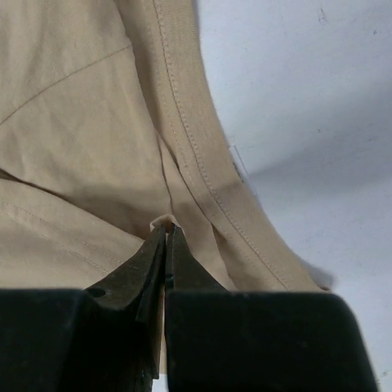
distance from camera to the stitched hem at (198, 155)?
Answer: 17.6 centimeters, roughly.
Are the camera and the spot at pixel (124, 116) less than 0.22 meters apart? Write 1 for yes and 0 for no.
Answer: 1
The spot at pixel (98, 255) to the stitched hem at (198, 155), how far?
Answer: Roughly 8.9 centimeters in a straight line.
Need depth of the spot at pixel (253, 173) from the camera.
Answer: 17.7 centimeters, roughly.
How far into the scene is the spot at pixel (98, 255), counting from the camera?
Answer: Close to 19.9 centimeters.
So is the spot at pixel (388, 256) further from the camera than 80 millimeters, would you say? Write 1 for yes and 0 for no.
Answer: 1
